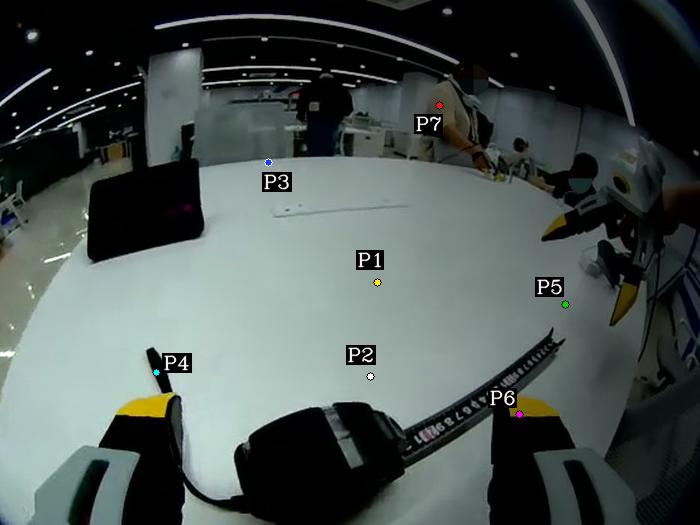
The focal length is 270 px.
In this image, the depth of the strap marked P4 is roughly 17.7 cm.
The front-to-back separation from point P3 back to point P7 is 32.6 cm.
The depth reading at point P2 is 21.8 cm.
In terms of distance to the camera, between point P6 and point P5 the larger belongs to point P5.
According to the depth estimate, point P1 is 34.0 cm from the camera.
